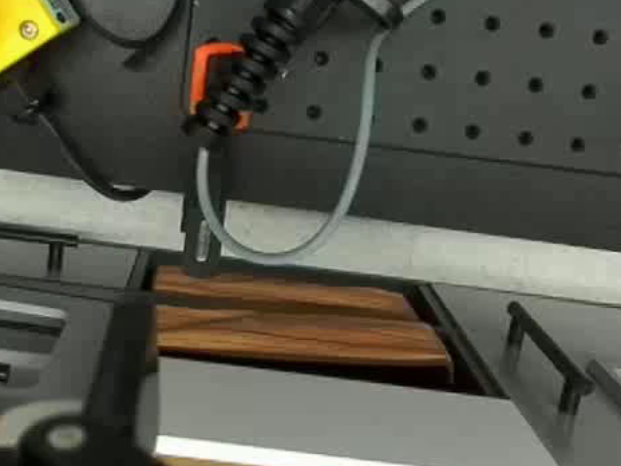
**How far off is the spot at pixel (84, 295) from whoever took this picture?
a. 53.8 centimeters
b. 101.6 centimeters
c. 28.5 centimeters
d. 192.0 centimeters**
b

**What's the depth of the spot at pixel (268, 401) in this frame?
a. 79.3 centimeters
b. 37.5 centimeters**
a

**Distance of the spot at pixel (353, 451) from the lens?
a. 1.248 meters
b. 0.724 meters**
b

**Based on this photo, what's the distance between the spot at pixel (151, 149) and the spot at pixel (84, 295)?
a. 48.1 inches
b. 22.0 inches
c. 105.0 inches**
b

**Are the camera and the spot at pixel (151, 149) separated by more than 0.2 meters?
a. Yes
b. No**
a

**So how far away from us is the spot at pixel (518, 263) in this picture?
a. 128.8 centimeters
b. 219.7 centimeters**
a

